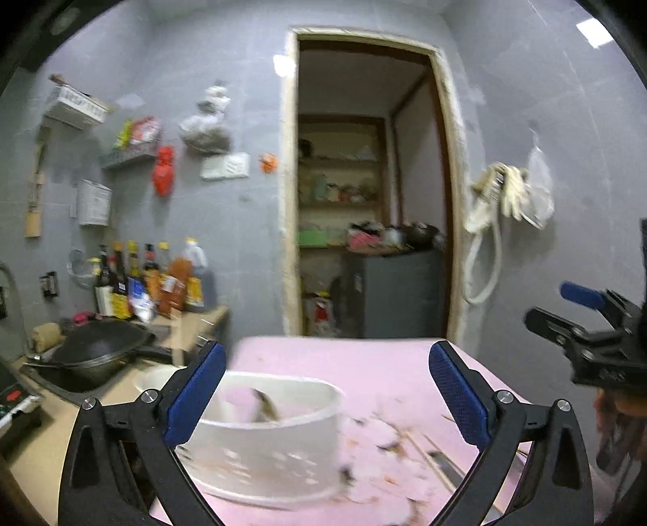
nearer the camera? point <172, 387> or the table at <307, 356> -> point <172, 387>
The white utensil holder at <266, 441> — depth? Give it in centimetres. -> 13.4 centimetres
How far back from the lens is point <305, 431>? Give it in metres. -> 0.140 metres
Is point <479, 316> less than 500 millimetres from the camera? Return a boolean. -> false
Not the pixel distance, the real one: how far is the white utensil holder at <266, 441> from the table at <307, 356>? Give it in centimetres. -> 34.3 centimetres
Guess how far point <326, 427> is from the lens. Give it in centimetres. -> 14.7 centimetres
